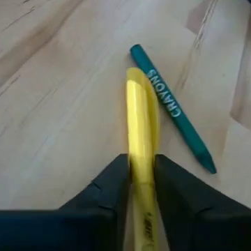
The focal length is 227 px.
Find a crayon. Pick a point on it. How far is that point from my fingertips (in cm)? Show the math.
Where the fingertips would meet: at (143, 166), depth ≈ 11.0 cm
Crayon: at (173, 107), depth ≈ 12.2 cm
Forward = object depth - fingertip depth = 12.2 - 11.0 = 1.2 cm
Right of the fingertips ≈ 1.7 cm
Down from the fingertips ≈ -3.0 cm
Straight-line distance = √(forward² + right² + down²) = √(1.2² + 1.7² + (-3.0)²) = 3.7 cm
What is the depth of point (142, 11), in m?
0.15
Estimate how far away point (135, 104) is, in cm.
10.8
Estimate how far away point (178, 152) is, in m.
0.12
